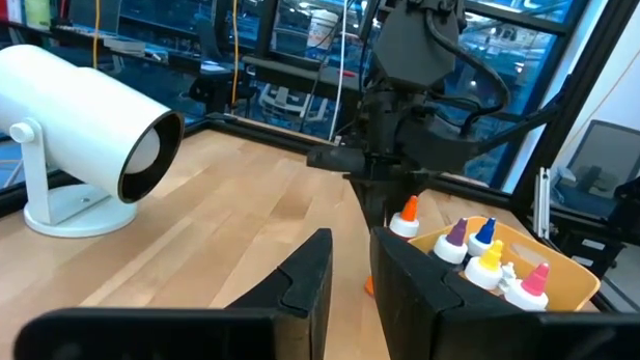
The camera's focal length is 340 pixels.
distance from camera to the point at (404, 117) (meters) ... 0.321
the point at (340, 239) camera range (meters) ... 0.467
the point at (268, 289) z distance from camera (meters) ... 0.064
